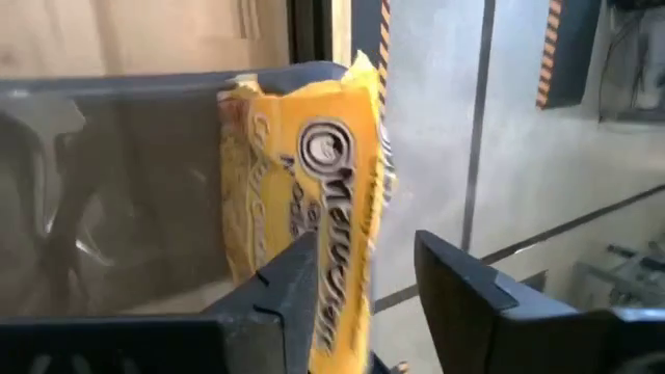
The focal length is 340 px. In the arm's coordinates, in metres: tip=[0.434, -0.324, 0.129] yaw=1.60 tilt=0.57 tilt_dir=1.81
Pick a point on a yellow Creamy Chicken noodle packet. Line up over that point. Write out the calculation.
Yellow Creamy Chicken noodle packet: pixel (308, 177)
Spot straight below the gripper: (348, 230)
Gap right in the image ≈ -0.008 m
Gap up in the image ≈ 0.017 m
Image right, in the arm's axes = (cos(yaw), sin(yaw)) = (cos(1.60), sin(1.60)) = (-0.029, 1.000)
Image up, in the arm's axes = (-sin(yaw), cos(yaw)) = (-1.000, -0.029)
Move = gap right · image right + gap up · image up = -0.008 · (-0.029, 1.000) + 0.017 · (-1.000, -0.029) = (-0.017, -0.008) m
Goal = tip + move = (0.434, -0.324) + (-0.017, -0.008) = (0.417, -0.332) m
Distance to move = √((-0.017)² + (-0.008)²) = 0.019 m
Lined up before the move (within 0.02 m)? 0.019 < 0.02, so yes
